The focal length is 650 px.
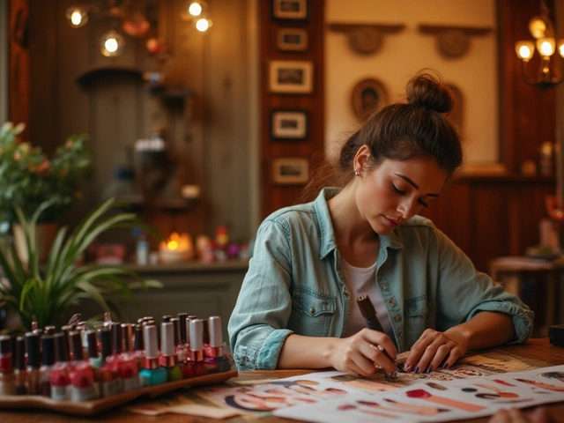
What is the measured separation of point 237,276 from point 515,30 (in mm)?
3324

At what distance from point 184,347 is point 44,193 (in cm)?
305

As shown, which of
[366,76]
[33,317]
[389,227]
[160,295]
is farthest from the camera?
[366,76]

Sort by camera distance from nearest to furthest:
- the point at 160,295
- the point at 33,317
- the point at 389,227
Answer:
the point at 389,227 → the point at 33,317 → the point at 160,295

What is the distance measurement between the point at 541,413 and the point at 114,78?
14.2 ft

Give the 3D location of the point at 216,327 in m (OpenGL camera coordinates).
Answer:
(-0.12, -0.22, -1.21)

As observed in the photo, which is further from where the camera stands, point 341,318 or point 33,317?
point 33,317

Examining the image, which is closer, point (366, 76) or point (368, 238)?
point (368, 238)

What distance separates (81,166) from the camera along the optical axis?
13.4 feet

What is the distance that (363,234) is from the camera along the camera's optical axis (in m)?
1.85

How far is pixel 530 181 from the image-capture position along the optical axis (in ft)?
18.5

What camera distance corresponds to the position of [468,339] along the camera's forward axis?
157 centimetres

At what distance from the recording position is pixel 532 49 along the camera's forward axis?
120 inches

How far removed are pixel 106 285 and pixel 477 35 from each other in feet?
13.4

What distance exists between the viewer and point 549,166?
5.65m

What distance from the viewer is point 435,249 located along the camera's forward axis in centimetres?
187

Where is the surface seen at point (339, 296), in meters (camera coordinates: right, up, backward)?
(0.15, -0.23, -1.72)

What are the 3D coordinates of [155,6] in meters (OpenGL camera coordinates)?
(-0.93, 1.50, -4.76)

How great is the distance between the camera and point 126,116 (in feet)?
15.7

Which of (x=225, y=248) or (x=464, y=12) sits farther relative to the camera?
(x=464, y=12)

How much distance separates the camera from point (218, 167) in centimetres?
490

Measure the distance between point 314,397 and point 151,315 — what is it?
3.22m

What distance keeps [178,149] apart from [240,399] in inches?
152
